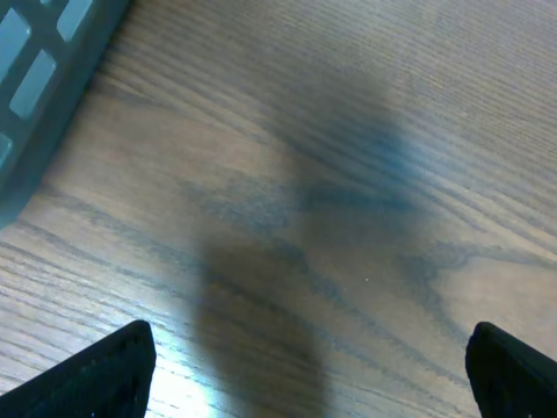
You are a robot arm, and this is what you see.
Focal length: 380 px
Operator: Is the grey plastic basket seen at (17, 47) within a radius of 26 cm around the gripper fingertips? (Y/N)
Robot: Y
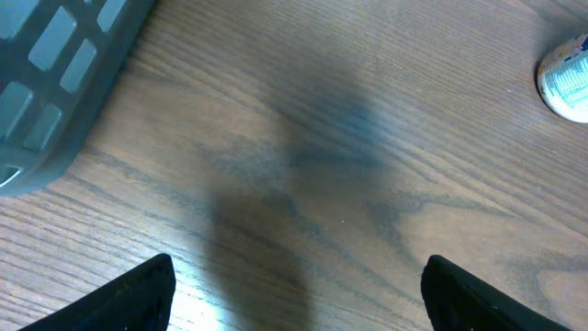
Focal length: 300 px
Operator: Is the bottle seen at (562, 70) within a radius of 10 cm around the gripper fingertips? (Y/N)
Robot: N
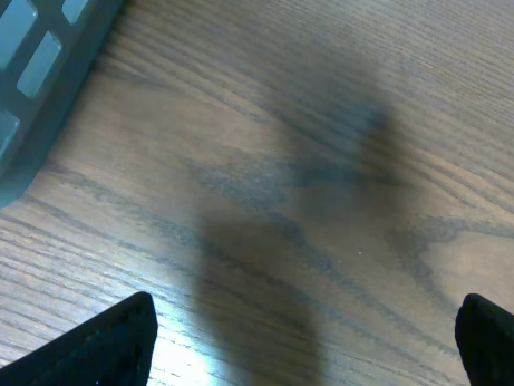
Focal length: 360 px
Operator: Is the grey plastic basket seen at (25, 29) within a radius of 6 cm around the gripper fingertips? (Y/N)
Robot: N
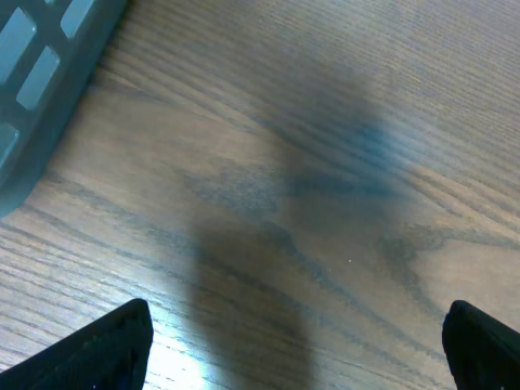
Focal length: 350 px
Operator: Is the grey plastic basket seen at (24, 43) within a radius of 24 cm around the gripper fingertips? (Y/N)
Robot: Y
